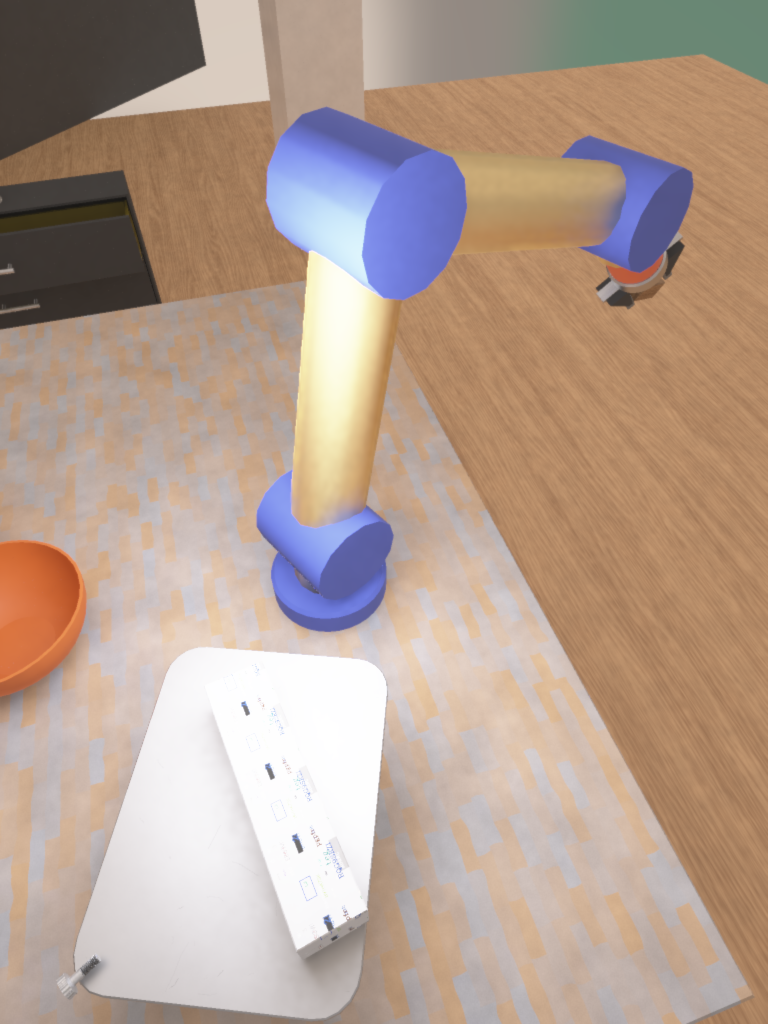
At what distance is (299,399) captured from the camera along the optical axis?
1.818 ft

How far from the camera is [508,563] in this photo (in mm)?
760

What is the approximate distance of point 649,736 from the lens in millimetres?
1502

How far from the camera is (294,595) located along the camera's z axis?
2.263 feet

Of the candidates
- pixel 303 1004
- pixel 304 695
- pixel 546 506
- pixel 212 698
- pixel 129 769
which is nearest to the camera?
pixel 303 1004

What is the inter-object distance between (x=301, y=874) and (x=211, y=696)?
0.465 ft

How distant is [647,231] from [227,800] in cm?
61.2

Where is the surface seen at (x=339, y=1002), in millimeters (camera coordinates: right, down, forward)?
(-27, 299, 396)

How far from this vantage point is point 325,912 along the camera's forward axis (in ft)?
1.30

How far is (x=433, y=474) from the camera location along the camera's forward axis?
85.5 cm

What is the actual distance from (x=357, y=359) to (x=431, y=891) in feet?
1.44

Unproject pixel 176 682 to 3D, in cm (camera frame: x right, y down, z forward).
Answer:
(-17.0, 14.0, 53.4)

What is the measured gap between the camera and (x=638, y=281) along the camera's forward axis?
0.76 m

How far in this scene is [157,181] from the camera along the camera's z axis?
11.473ft

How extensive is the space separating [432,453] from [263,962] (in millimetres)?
611

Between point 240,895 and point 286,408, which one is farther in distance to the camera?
point 286,408
